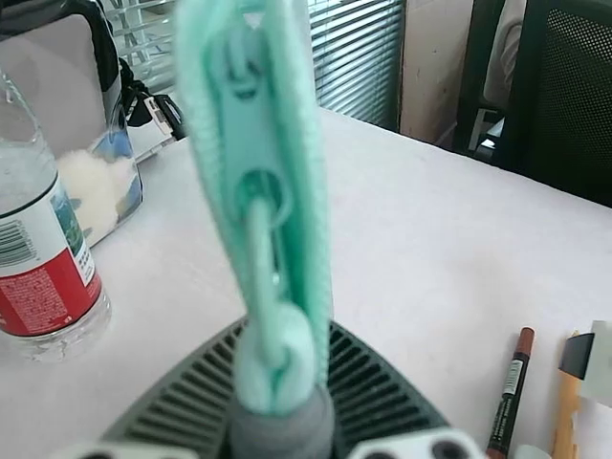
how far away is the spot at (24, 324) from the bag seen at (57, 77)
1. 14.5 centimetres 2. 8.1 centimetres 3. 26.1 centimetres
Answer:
1
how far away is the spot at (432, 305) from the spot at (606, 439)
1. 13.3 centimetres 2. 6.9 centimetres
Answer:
1
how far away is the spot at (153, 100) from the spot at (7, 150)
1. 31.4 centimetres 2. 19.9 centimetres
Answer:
2
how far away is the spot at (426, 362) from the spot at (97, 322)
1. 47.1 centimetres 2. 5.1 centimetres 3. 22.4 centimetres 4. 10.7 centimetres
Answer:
3
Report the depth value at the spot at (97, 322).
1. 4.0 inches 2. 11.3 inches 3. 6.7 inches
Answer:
2
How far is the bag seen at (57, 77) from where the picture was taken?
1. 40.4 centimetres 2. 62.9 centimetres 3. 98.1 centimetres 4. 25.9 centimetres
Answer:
4
